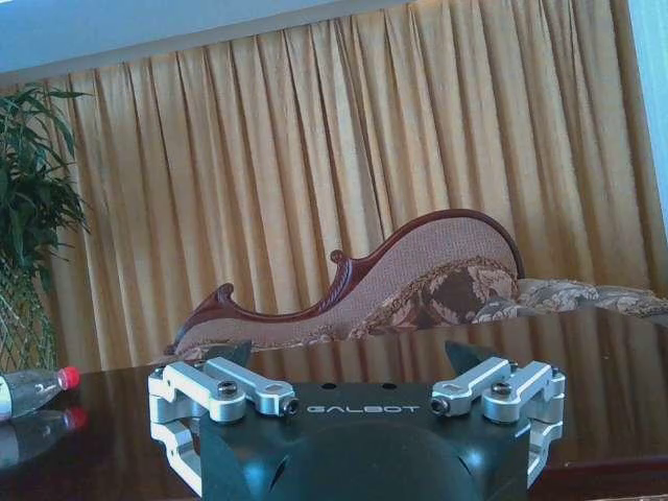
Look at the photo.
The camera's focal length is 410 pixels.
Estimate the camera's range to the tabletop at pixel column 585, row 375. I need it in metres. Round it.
0.4
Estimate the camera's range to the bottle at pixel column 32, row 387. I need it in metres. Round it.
0.6
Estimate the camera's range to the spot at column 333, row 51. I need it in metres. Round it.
2.4
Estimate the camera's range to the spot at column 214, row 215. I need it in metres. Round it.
2.5
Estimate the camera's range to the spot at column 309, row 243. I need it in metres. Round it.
2.5
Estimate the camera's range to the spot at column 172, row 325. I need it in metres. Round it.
2.6
